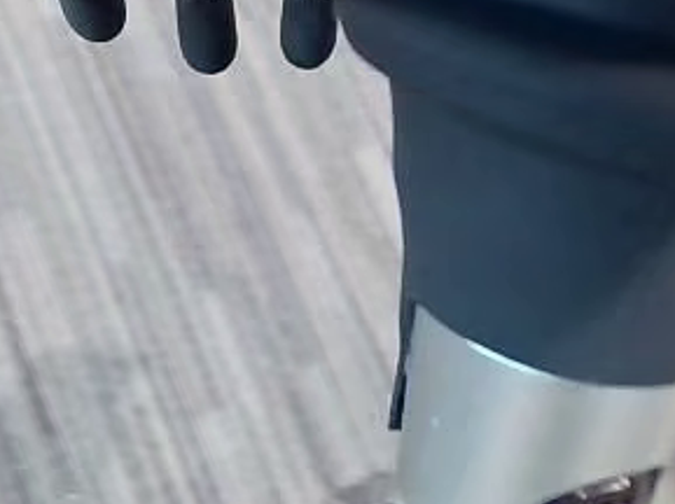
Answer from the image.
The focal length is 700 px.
point (517, 218) depth	68 mm
depth at point (529, 208)	66 mm
point (157, 127) camera distance	628 mm
point (440, 500) camera range	102 mm
point (571, 129) z distance from camera	56 mm
distance between point (529, 208) and point (571, 129)	12 mm
point (239, 502) camera distance	588 mm
point (589, 409) depth from viewpoint	84 mm
